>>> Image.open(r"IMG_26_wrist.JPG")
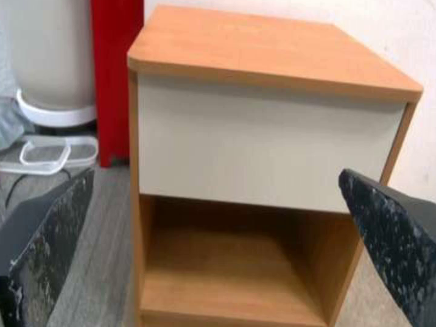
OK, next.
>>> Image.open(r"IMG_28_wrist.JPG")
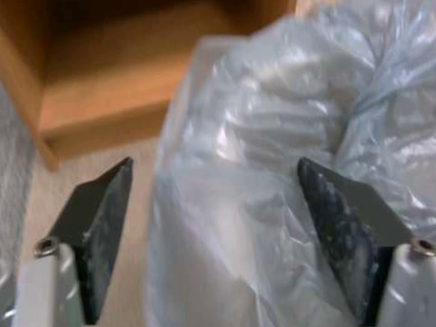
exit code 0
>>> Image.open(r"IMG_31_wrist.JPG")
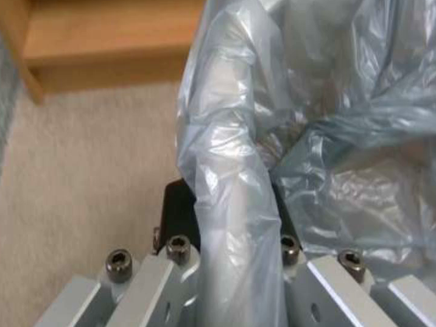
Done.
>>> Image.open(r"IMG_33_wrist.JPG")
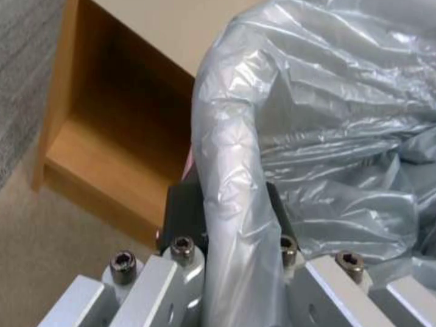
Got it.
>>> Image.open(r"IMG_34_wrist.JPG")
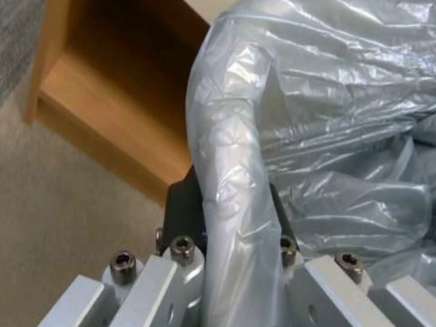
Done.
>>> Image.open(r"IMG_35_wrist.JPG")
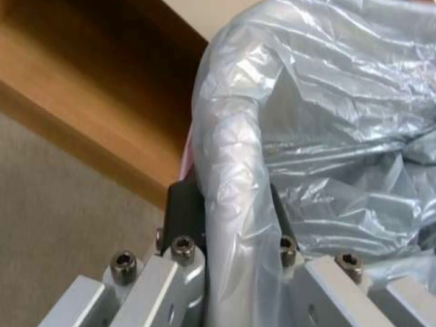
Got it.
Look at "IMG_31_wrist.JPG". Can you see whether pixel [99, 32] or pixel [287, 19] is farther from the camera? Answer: pixel [99, 32]
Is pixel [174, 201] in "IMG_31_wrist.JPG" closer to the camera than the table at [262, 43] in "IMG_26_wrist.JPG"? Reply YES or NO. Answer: YES
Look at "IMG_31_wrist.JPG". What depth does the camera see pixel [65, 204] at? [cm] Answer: 37.0 cm
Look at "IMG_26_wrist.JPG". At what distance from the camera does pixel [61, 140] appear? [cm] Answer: 102.9 cm
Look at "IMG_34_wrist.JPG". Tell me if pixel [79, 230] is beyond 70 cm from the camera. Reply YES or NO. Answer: NO
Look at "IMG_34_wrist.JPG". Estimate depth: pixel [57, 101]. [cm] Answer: 39.7 cm
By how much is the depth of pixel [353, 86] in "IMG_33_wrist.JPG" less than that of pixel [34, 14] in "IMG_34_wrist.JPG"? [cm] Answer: 35.7 cm
